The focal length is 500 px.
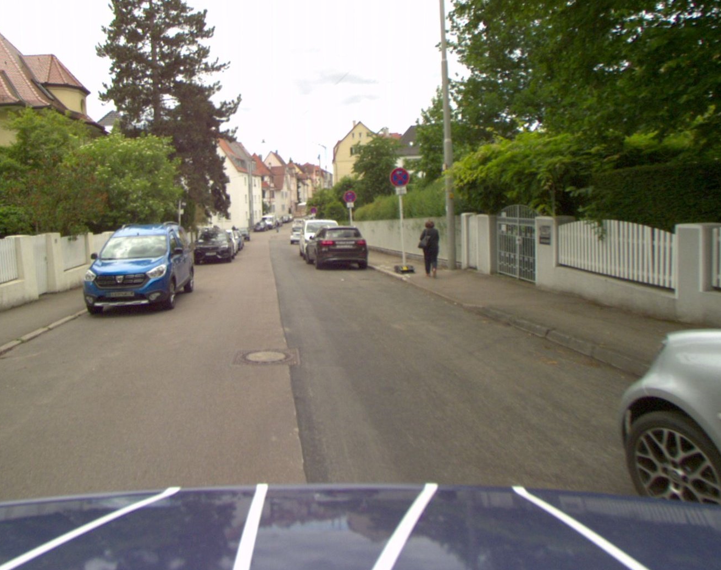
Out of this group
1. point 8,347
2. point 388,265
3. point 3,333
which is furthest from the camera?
point 388,265

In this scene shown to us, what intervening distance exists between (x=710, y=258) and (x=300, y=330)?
5.67m

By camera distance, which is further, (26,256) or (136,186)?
(136,186)

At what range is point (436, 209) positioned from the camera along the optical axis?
58.4ft

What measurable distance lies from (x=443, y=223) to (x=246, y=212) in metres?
63.8

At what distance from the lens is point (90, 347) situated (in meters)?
7.12

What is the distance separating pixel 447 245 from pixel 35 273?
12.5 m

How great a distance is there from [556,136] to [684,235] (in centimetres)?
234

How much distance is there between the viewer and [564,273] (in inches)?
424

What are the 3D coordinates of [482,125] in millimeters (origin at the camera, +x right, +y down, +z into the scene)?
(4016, -5495, 17886)

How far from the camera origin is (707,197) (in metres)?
7.90

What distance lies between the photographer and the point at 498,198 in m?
14.4

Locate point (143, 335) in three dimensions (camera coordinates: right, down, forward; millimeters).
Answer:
(-3636, 856, 7928)

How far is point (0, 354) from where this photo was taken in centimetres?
653

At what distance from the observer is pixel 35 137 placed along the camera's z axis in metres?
18.7

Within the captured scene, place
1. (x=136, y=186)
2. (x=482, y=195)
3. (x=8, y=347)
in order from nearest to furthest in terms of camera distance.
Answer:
(x=8, y=347) < (x=482, y=195) < (x=136, y=186)

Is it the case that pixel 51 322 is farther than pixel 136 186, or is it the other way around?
pixel 136 186

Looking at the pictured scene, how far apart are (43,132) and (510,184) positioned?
1917 centimetres

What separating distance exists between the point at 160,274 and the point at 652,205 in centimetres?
844

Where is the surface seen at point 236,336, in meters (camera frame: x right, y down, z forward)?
(-1.96, 0.81, 7.66)

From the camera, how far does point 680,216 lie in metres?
8.40

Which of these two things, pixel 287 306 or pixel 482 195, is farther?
pixel 482 195

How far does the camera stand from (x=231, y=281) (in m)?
15.6
